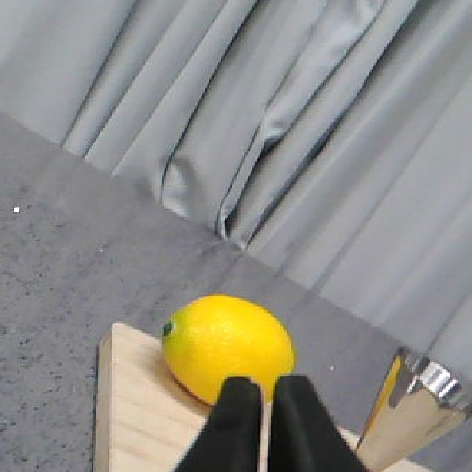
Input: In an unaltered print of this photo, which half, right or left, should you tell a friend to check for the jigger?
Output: Right
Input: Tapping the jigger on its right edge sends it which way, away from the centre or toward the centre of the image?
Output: Toward the centre
